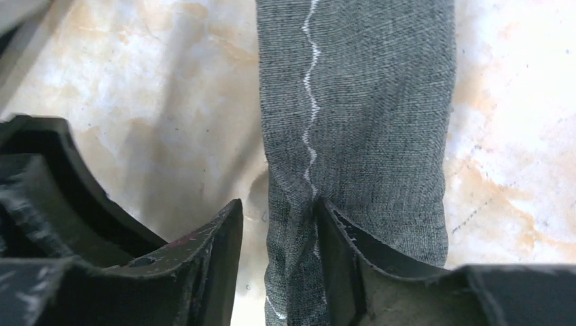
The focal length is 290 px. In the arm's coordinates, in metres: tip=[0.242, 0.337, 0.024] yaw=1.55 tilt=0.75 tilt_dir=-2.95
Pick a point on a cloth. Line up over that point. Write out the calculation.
Cloth: at (358, 56)
Going straight down, the gripper lands at: (280, 205)
Gap right in the picture ≈ 0.036 m
Gap up in the picture ≈ 0.071 m
Picture right, in the arm's axes = (cos(yaw), sin(yaw)) = (cos(1.55), sin(1.55)) = (0.021, 1.000)
Picture up, in the arm's axes = (-sin(yaw), cos(yaw)) = (-1.000, 0.021)
Move = gap right · picture right + gap up · picture up = 0.036 · (0.021, 1.000) + 0.071 · (-1.000, 0.021) = (-0.070, 0.037) m
Target = tip + move = (0.242, 0.337) + (-0.070, 0.037) = (0.172, 0.374) m
Length of the move = √((-0.070)² + 0.037²) = 0.079 m
Lined up before the move (within 0.02 m)? 0.079 ≥ 0.02, so no
